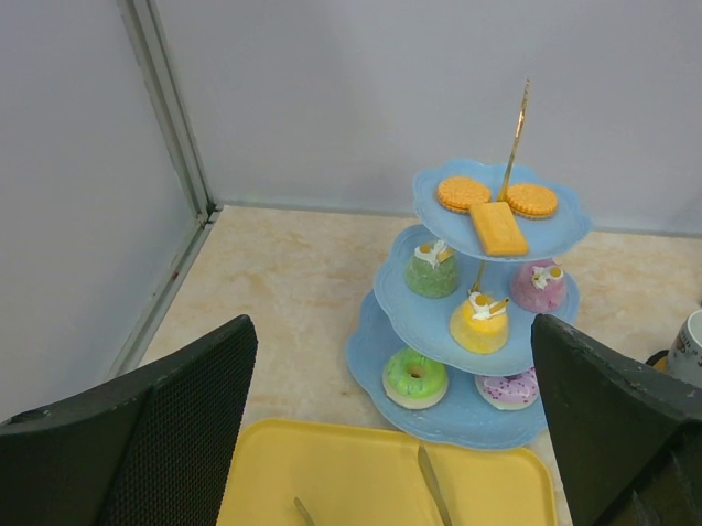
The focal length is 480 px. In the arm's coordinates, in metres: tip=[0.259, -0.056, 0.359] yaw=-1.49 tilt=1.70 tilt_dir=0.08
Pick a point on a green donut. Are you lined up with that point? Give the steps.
Green donut: pixel (416, 375)
Going straight down, the gripper lands: below the picture
Gap right in the picture ~ 0.034 m
Gap up in the picture ~ 0.193 m
Picture right, in the arm's axes = (cos(yaw), sin(yaw)) = (cos(-1.49), sin(-1.49)) = (0.081, -0.997)
Picture up, in the arm's axes = (-sin(yaw), cos(yaw)) = (0.997, 0.081)
Move = gap right * picture right + gap up * picture up = 0.034 * (0.081, -0.997) + 0.193 * (0.997, 0.081) = (0.195, -0.018) m
Target = tip + move = (0.259, -0.056) + (0.195, -0.018) = (0.454, -0.074) m
Distance to move = sqrt(0.195**2 + (-0.018)**2) = 0.196 m
Lined up (within 0.02 m)? 0.196 >= 0.02, so no
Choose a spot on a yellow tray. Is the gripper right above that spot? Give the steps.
Yellow tray: pixel (345, 468)
Going straight down, the gripper lands: below the picture
Gap right in the picture ~ -0.036 m
Gap up in the picture ~ 0.107 m
Picture right, in the arm's axes = (cos(yaw), sin(yaw)) = (cos(-1.49), sin(-1.49)) = (0.081, -0.997)
Picture up, in the arm's axes = (-sin(yaw), cos(yaw)) = (0.997, 0.081)
Move = gap right * picture right + gap up * picture up = -0.036 * (0.081, -0.997) + 0.107 * (0.997, 0.081) = (0.104, 0.045) m
Target = tip + move = (0.259, -0.056) + (0.104, 0.045) = (0.363, -0.011) m
Distance to move = sqrt(0.104**2 + 0.045**2) = 0.113 m
Lined up (within 0.02 m)? 0.113 >= 0.02, so no
